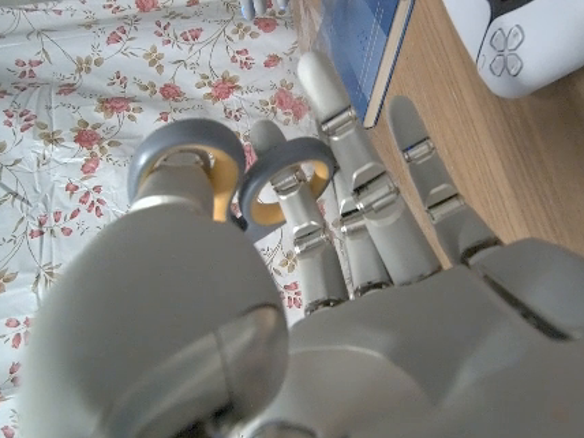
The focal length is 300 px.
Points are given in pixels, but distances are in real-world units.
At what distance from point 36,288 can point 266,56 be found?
70.8 centimetres

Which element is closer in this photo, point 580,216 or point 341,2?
point 580,216

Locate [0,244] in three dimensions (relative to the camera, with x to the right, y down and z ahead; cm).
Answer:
(-57.0, 4.7, 67.7)

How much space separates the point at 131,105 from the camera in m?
0.78

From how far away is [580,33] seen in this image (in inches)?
4.92

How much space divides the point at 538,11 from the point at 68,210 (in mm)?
816

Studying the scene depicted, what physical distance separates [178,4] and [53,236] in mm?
633

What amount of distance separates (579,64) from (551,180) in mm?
73

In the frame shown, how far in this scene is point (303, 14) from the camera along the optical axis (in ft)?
2.29

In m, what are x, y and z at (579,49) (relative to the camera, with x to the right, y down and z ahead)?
(0.137, -0.074, 0.129)

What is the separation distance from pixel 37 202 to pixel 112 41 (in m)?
0.41

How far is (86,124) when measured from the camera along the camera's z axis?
2.475 ft

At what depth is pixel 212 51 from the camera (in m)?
0.84

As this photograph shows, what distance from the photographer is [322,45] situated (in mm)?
532

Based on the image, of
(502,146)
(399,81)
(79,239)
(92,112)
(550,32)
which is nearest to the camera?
(550,32)

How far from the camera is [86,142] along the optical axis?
2.426 ft

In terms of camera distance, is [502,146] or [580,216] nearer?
[580,216]

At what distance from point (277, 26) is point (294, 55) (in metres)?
0.09

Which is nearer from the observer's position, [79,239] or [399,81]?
[399,81]

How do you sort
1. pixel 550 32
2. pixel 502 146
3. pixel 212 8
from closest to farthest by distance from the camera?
1. pixel 550 32
2. pixel 502 146
3. pixel 212 8

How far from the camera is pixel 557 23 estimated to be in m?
0.13

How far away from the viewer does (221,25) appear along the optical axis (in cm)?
84.2

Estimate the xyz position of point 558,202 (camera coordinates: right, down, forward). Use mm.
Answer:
(176, -10, 180)
